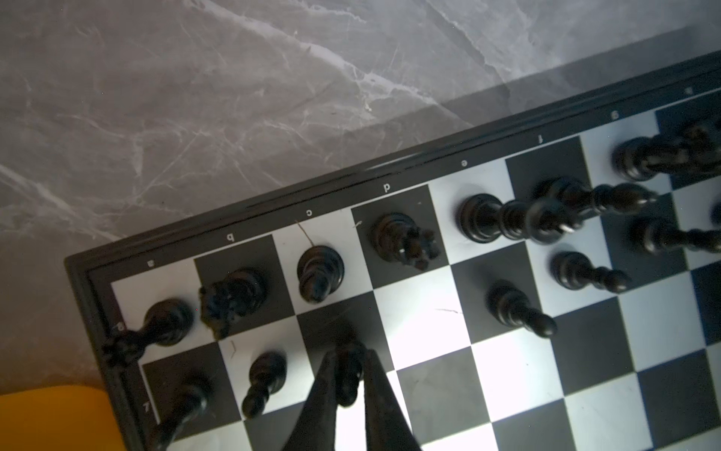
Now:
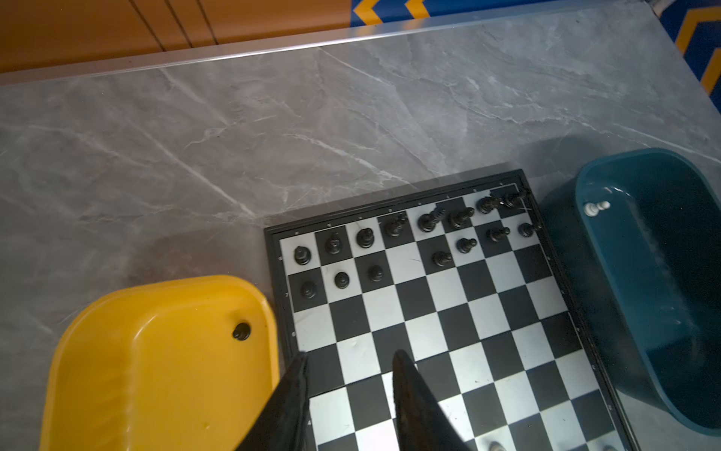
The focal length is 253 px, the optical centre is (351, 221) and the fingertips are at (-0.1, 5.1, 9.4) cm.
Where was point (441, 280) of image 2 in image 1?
[508, 354]
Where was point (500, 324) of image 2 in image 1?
[631, 436]
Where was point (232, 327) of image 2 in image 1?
out of view
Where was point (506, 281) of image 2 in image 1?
[659, 346]
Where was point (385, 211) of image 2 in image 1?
[374, 190]
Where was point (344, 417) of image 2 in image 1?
out of view
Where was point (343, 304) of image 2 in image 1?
[277, 421]
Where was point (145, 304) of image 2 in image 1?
out of view
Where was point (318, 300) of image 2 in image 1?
[219, 414]
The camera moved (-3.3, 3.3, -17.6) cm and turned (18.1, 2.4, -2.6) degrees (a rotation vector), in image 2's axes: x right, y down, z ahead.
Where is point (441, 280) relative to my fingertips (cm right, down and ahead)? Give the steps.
Match in image 1: (508, 354)
Lens distortion: small
With the camera's turn undone = (508, 354) rotated by (-18.1, -2.4, 2.6) degrees = (524, 484)
Disparity in y = 484 - 280 = 204 px
Pixels from centre = 484 - 221 = 263 px
Depth = (focal length · move down - pixels from centre · move ahead) / disparity = (253 · 3.3 - 263 · (-17.6)) / 204 = (834.9 - (-4628.8)) / 204 = 5463.7 / 204 = 26.8 cm
Right of the camera ≈ 9.6 cm
Down from the camera ≈ 5.9 cm
From the fingertips = (right, down, depth) - fingertips = (9.6, 5.9, 26.8) - (-0.1, 5.1, 9.4) = (9.7, 0.8, 17.4) cm
Between the fingers? no
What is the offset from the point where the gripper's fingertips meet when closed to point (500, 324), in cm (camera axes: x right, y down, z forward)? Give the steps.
Match in image 1: (631, 436)
Lens distortion: small
With the camera's turn undone = (631, 436) rotated by (-18.1, -2.4, 2.6) degrees = (709, 632)
Disparity in y = 632 - 324 = 308 px
Pixels from centre = 632 - 221 = 411 px
Depth = (focal length · move down - pixels from centre · move ahead) / disparity = (253 · 3.3 - 411 · (-17.6)) / 308 = (834.9 - (-7233.6)) / 308 = 8068.5 / 308 = 26.2 cm
Right of the camera ≈ 15.5 cm
Down from the camera ≈ 10.0 cm
From the fingertips = (right, down, depth) - fingertips = (15.5, 10.0, 26.2) - (-0.1, 5.1, 9.4) = (15.6, 4.9, 16.8) cm
Between the fingers? no
